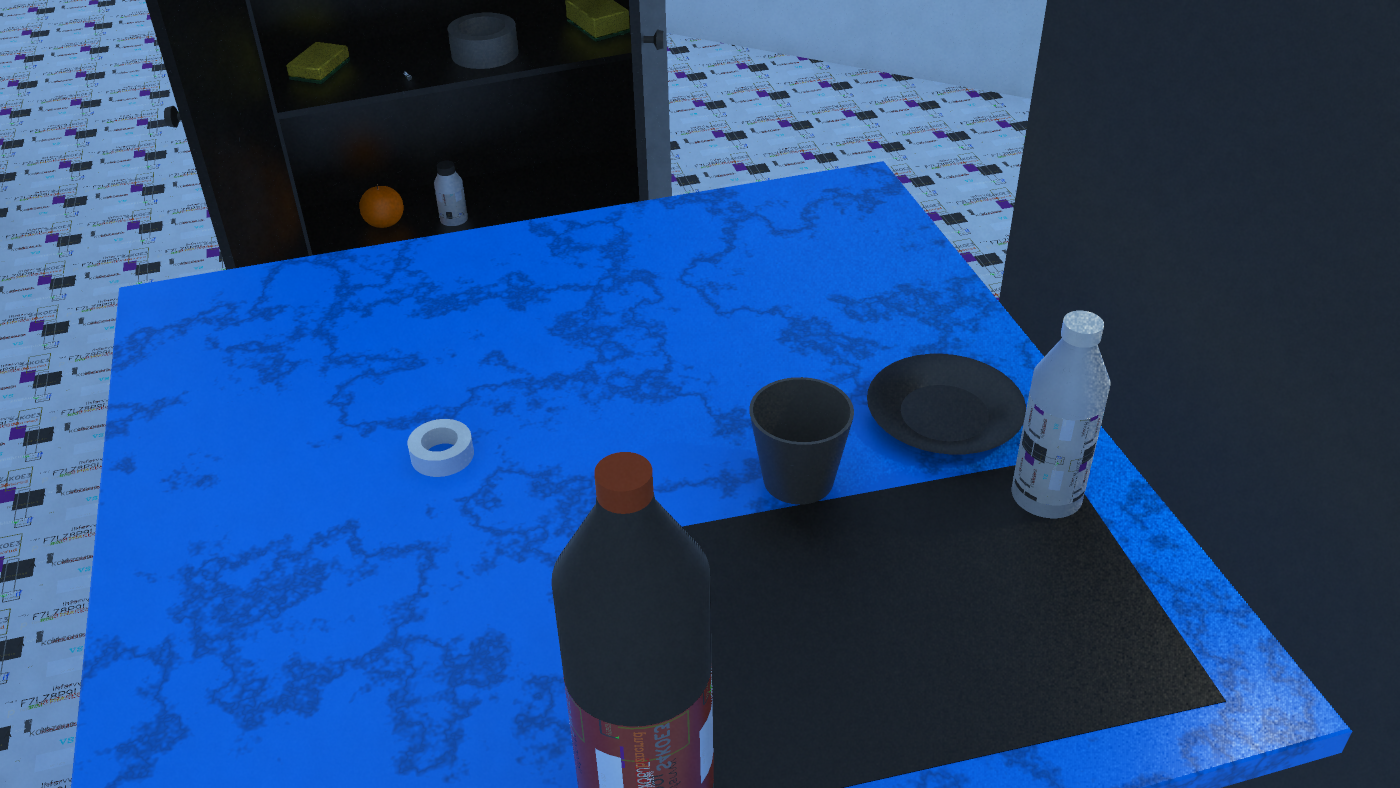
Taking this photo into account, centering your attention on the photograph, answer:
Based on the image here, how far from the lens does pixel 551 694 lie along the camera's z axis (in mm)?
940

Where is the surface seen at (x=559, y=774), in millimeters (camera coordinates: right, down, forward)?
(-97, 262, 888)

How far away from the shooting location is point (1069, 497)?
41.55 inches

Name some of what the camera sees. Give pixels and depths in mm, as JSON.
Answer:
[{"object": "bottle", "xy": [1062, 421], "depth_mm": 1004}, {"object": "cup", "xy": [800, 421], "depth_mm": 1110}]

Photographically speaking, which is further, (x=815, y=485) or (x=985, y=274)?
(x=985, y=274)

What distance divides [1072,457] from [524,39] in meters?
1.424

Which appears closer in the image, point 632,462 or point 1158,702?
point 632,462

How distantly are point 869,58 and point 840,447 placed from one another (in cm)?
250.7

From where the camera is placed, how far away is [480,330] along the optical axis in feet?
4.217

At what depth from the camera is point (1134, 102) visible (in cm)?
134.8

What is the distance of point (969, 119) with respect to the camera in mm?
3159

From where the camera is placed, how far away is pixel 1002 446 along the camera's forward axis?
1140 mm

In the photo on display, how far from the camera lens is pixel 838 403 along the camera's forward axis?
1081 mm

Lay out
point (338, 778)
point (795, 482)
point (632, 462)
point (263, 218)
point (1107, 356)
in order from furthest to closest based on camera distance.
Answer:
point (263, 218) → point (1107, 356) → point (795, 482) → point (338, 778) → point (632, 462)

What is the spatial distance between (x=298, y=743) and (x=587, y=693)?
11.76 inches

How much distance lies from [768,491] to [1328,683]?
1.920 feet

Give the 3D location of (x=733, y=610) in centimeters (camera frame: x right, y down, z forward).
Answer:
(2.6, 16.7, 99.8)

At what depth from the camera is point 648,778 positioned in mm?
762
